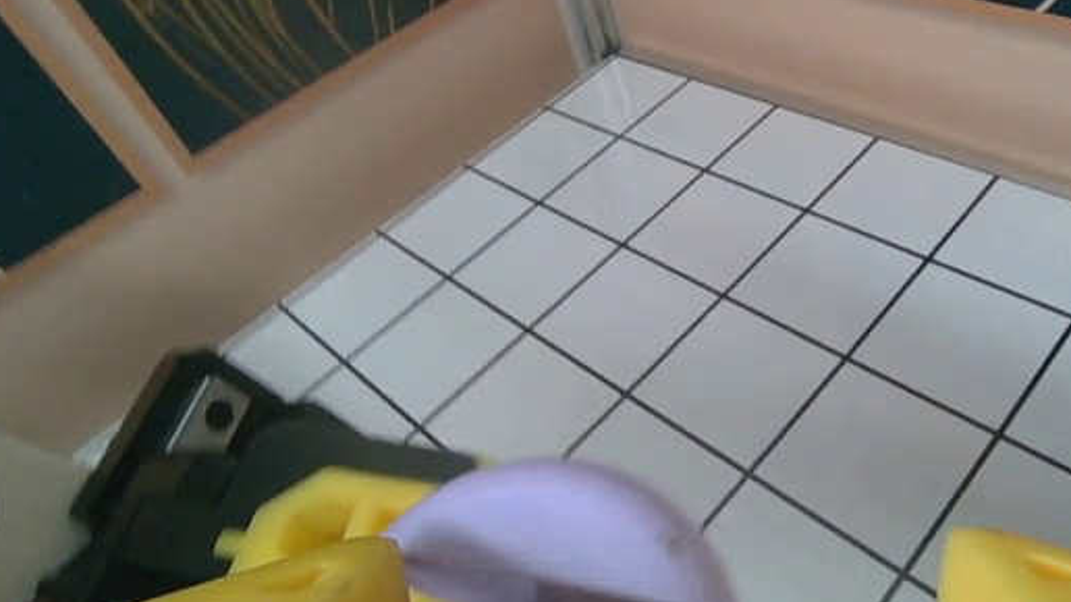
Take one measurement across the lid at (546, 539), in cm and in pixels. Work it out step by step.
Actual size ~ 4.0 cm
Endpoints: (410, 511), (727, 578)
Size in the image = sqrt((727 - 410)**2 + (578 - 511)**2) = 324 px
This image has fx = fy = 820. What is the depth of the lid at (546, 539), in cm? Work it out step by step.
Distance = focal length * actual size / size in the image = 820 * 4.0 / 324 = 10.1 cm
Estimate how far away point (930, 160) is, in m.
0.62
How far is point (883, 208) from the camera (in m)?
0.60
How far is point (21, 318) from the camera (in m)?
0.59
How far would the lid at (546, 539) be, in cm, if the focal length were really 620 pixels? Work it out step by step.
Distance = focal length * actual size / size in the image = 620 * 4.0 / 324 = 7.7 cm
